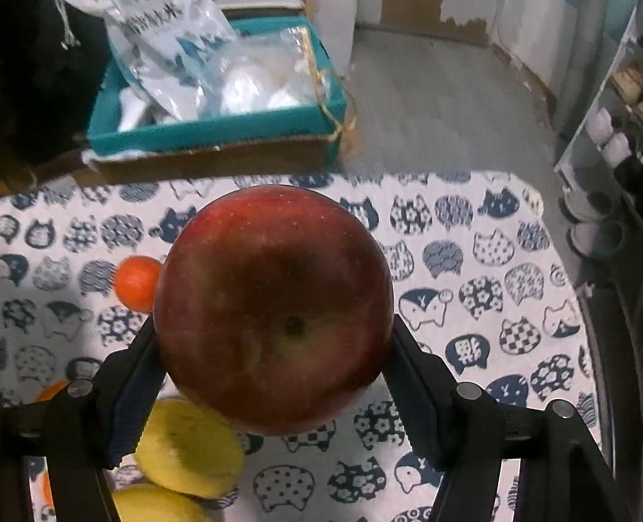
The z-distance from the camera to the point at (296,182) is 0.316 metres.
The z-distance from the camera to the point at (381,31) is 1.338 metres.
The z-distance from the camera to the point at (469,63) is 1.273 metres.
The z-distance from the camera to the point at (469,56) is 1.312 metres.
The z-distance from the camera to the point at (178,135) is 0.401 metres.
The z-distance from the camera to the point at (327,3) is 0.824 metres.
